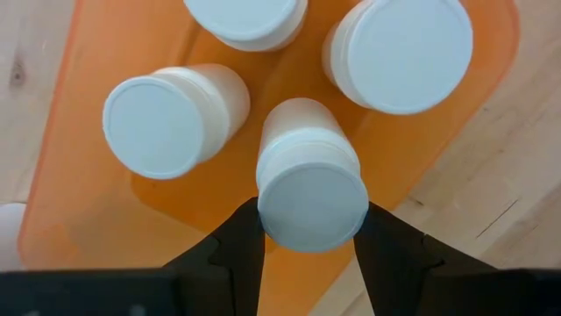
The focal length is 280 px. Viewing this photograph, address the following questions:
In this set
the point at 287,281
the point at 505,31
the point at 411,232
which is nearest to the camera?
the point at 411,232

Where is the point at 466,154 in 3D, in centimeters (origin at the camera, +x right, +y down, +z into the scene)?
(10.8, -0.4, 16.5)

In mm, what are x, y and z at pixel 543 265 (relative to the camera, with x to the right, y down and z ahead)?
(176, 70, 189)

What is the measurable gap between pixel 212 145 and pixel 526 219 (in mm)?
200

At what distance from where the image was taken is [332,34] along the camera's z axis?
12.7cm

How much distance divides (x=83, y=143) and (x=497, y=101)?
245 millimetres

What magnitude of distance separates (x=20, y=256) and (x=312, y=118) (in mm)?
208

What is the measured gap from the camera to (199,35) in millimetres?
151

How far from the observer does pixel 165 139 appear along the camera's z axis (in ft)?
0.318

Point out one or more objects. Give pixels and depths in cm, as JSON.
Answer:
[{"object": "orange basket", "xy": [79, 132], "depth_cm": 17.5}]

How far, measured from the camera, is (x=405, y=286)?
0.066 m

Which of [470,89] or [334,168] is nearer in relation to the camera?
[334,168]

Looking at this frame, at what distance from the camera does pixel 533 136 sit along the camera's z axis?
15.9 cm

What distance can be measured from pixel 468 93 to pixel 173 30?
0.163m

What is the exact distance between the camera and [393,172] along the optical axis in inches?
6.77

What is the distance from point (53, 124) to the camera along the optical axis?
174mm

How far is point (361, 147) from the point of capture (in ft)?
0.551

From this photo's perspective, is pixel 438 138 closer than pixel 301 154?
No
